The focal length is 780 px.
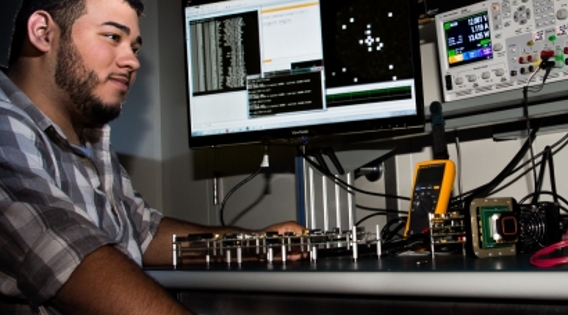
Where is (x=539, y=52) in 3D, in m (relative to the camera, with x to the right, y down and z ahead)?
(0.50, -0.21, 1.49)

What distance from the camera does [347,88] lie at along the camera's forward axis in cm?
188

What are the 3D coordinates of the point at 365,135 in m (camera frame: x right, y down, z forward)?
(0.21, -0.06, 2.01)

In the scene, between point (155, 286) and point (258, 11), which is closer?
point (155, 286)

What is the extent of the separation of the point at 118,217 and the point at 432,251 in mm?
722

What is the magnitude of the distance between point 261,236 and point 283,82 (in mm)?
553

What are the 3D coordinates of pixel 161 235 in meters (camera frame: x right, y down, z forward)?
(-0.28, 0.18, 1.91)

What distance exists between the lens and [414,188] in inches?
63.9

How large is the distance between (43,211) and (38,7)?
1.94 ft

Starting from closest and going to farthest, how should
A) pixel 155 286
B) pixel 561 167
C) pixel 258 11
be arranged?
pixel 155 286, pixel 561 167, pixel 258 11

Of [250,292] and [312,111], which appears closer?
[250,292]

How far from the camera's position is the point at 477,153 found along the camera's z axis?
1.87 metres

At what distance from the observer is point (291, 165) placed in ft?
7.71

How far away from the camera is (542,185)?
1703 millimetres

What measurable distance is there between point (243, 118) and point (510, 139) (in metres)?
0.69

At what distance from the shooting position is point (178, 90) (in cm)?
280

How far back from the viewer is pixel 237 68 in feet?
6.72

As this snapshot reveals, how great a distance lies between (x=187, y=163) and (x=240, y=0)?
0.88m

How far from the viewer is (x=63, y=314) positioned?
1203 mm

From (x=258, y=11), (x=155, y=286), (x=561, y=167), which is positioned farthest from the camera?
(x=258, y=11)

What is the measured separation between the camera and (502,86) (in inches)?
62.3

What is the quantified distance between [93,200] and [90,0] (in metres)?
0.40
